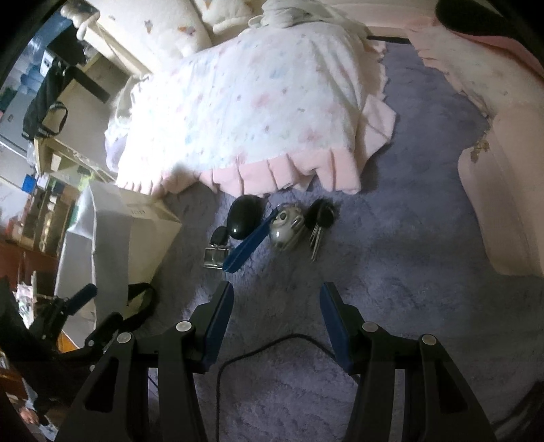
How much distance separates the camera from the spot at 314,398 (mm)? It's roughly 190 mm from the lens.
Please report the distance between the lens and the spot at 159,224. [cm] Estimated at 30.5 cm.
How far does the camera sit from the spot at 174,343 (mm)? The camera is 65 mm from the spot at 174,343.
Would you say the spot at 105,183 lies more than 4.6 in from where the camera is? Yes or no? yes
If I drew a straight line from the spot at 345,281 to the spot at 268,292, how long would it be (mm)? ~94 mm
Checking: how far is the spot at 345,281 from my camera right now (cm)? Its depth is about 22.1 cm.
